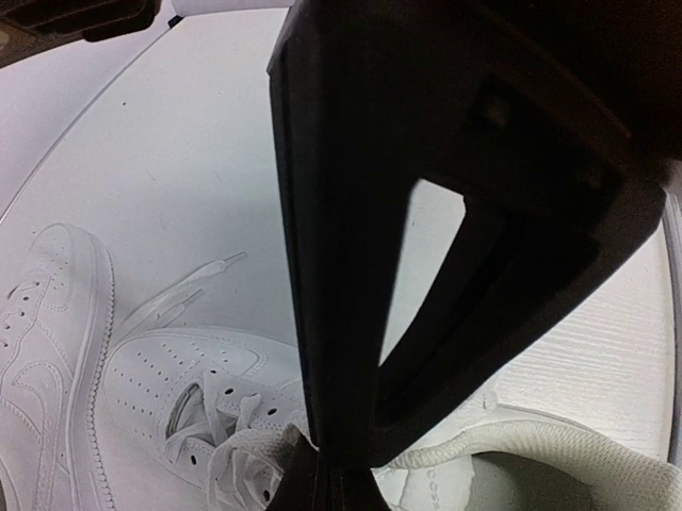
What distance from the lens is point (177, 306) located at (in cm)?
24.5

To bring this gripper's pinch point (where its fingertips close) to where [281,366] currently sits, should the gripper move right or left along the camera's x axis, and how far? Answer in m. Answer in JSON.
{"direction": "left", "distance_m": 0.024}

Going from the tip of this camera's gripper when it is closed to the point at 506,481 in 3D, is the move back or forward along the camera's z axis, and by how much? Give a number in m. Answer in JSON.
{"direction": "forward", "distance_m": 0.044}

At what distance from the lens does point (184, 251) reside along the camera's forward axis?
269 mm

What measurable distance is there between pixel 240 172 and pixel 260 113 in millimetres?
81

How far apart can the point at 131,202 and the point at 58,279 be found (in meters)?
0.124

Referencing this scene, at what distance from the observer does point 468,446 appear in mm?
91

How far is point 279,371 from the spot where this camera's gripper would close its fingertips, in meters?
0.068

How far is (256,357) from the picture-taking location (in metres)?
0.167

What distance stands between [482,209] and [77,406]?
259 millimetres

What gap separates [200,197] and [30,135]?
1.193 ft

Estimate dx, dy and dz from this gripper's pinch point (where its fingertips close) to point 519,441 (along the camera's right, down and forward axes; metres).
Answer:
(0.064, 0.014, 0.008)

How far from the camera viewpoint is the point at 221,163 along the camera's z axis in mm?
313

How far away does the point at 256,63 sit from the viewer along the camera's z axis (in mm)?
401

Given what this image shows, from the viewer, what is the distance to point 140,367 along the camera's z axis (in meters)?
0.164

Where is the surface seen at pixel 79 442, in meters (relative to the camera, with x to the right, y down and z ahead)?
(-0.166, 0.127, 0.175)

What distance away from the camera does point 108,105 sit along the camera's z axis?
41.9 centimetres

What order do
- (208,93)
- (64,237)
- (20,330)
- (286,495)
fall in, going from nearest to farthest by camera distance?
(286,495), (20,330), (64,237), (208,93)

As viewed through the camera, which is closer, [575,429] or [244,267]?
[575,429]

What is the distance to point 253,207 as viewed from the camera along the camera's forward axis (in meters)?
0.281

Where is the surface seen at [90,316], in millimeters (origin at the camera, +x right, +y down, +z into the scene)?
(-173, 48, 217)

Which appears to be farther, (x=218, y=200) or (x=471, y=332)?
(x=218, y=200)

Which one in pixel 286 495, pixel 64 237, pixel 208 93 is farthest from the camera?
pixel 208 93

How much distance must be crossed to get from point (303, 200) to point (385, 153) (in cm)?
1.0

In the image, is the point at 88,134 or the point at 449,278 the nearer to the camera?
the point at 449,278

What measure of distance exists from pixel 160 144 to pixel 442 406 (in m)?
0.375

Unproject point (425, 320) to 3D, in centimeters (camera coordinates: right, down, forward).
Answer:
(1.9, 1.5, 7.3)
